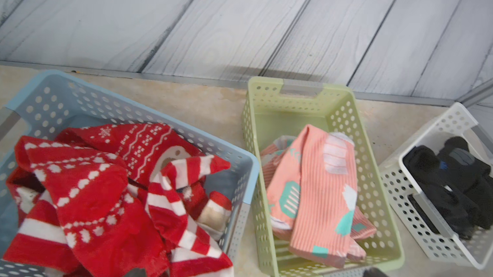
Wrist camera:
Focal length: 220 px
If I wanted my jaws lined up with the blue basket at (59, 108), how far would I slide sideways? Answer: 10.2 in to the left
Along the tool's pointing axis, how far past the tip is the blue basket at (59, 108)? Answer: About 9.1 in
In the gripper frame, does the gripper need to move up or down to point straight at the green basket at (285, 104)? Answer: Down
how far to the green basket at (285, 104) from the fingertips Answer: About 14.2 in
